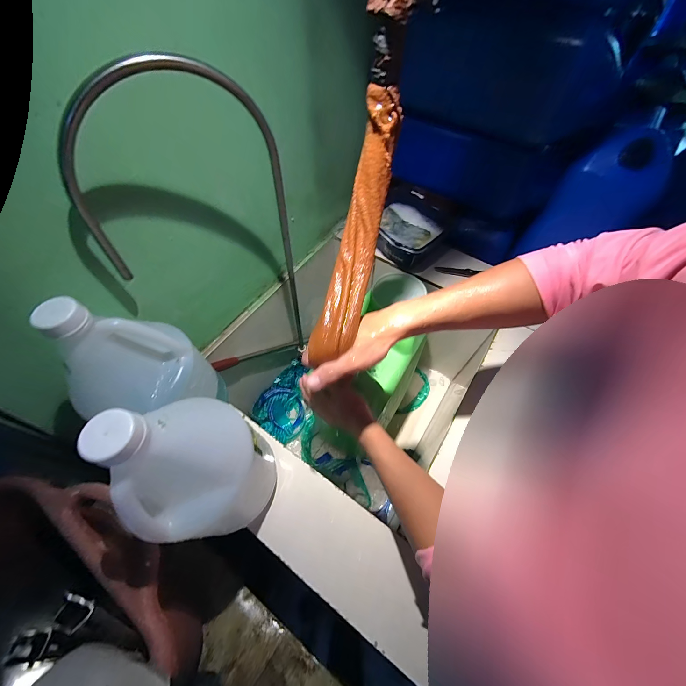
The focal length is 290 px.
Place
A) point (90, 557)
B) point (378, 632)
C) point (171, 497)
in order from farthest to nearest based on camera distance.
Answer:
point (378, 632)
point (90, 557)
point (171, 497)

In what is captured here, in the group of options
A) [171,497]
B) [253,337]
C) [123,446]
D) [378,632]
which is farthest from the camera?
[253,337]

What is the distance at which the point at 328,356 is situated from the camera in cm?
33.4

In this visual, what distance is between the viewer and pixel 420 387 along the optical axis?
37.43 inches

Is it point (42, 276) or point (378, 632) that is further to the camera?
point (378, 632)

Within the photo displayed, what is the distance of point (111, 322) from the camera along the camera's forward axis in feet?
1.040

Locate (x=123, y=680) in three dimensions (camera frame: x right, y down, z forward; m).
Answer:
(-0.154, 0.237, 0.205)

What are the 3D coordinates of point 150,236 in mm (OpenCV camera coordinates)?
(-270, -149, 410)

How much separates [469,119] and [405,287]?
1.133 ft

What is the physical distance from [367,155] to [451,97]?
406 millimetres

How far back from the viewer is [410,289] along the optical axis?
1.997 feet

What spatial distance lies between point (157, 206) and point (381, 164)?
0.304 metres

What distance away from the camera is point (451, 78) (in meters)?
0.513

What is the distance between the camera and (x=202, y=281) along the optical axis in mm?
533

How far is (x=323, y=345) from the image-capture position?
32.8 centimetres

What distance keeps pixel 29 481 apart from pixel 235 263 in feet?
1.420

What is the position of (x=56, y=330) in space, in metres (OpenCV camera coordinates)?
(-0.273, -0.012, 0.278)

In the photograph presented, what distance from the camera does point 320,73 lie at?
520 millimetres

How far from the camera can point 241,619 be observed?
44.6 centimetres

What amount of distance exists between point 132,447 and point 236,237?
0.421m

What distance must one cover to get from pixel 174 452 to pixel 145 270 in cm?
29.2

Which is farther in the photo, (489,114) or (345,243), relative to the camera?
(489,114)

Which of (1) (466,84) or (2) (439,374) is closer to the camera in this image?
(1) (466,84)
